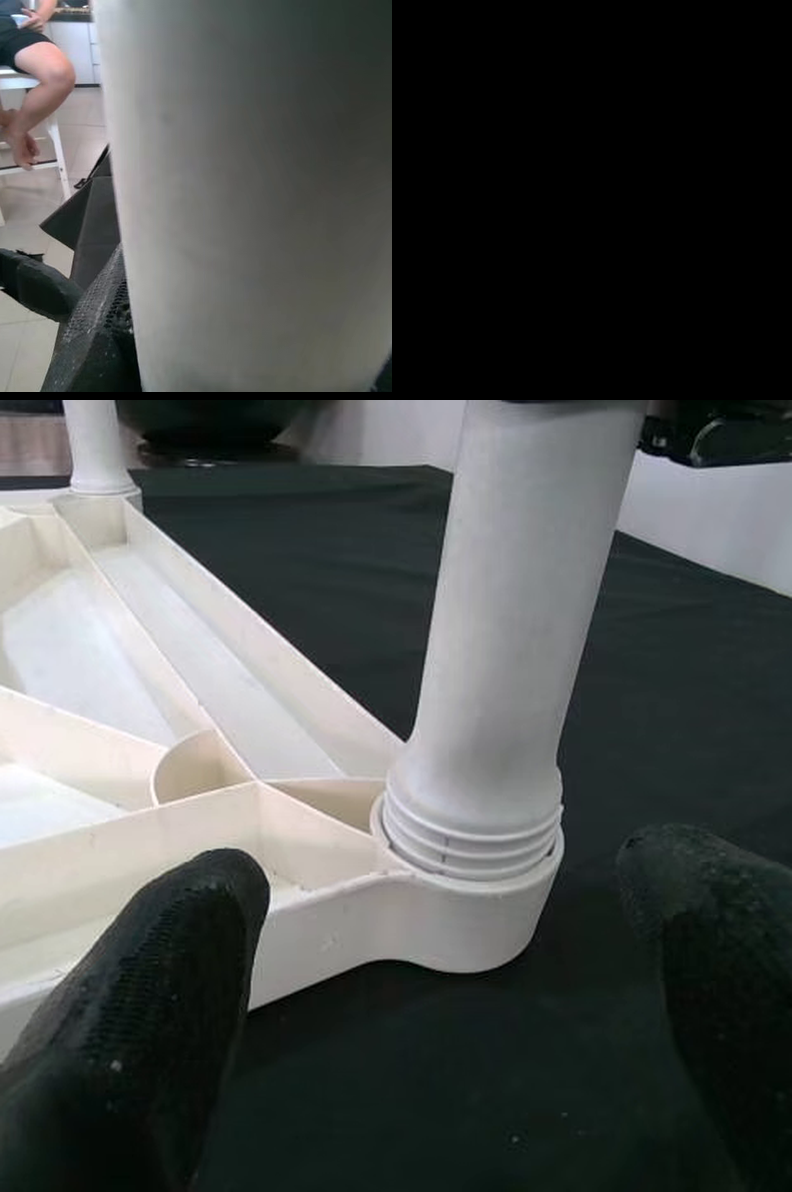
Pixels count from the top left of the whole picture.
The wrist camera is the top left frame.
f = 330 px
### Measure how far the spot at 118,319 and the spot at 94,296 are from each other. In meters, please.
approximately 0.008 m

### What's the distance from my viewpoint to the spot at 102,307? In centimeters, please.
approximately 6.7 cm

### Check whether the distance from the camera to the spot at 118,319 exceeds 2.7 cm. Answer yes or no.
yes

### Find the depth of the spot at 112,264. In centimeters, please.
approximately 7.9 cm

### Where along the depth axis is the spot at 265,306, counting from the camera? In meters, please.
approximately 0.056 m

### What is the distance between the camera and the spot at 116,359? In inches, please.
approximately 2.5 in

